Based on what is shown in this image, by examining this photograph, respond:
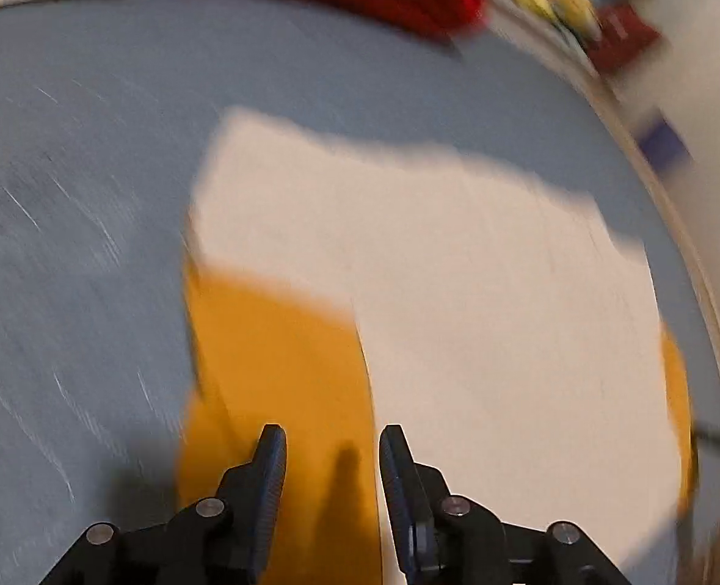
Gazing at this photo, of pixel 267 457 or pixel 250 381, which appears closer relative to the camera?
pixel 267 457

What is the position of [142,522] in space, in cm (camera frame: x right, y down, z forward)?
(-11.5, 12.0, 14.8)

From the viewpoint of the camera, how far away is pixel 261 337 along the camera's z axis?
0.671ft

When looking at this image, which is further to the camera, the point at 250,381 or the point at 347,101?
the point at 347,101

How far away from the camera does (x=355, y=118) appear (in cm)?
37.9

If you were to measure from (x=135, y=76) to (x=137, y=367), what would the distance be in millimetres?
318

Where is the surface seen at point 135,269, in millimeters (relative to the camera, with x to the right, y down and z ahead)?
(-144, -18, 214)

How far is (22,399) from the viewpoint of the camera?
0.146 metres

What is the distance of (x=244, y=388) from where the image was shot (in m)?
0.191

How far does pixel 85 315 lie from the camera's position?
0.186 meters

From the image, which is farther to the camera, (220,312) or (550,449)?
(550,449)

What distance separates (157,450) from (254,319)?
0.307 ft

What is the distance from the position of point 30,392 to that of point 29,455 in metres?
0.038

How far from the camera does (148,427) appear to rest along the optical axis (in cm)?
17.5

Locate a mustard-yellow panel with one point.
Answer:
(287, 361)

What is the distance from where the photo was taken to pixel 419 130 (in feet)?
1.370

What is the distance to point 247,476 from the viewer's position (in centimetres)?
8.7

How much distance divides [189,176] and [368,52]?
0.388 m
